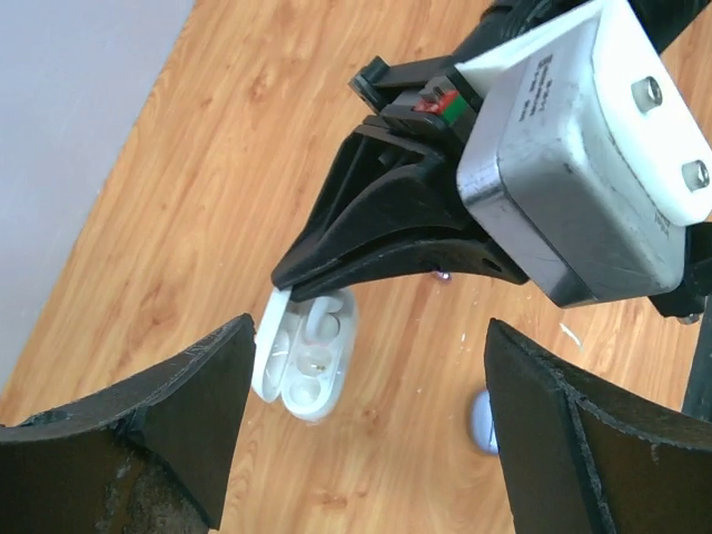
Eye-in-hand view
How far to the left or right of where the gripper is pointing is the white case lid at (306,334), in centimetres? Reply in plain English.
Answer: The left/right displacement of the white case lid at (306,334) relative to the tool tip is 2.9 centimetres to the left.
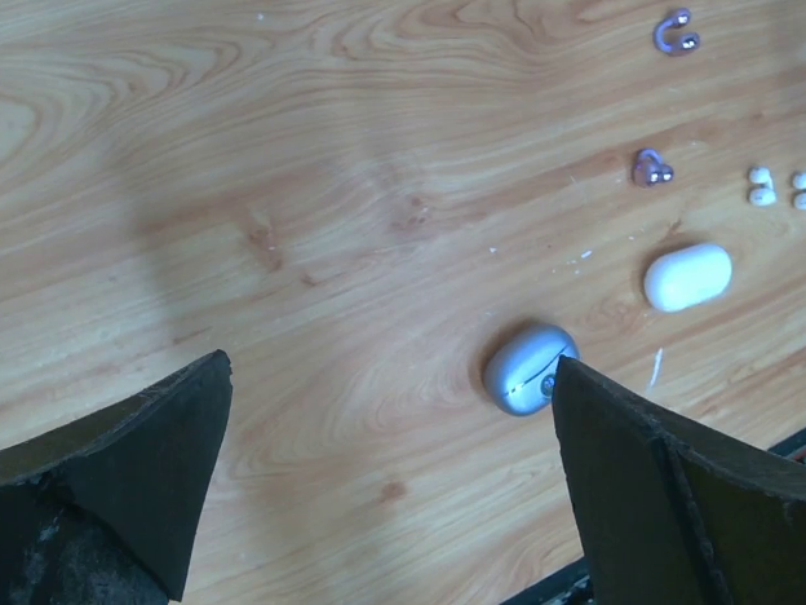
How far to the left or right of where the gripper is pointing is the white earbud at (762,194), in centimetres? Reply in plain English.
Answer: The left/right displacement of the white earbud at (762,194) relative to the tool tip is 26.8 centimetres to the right.
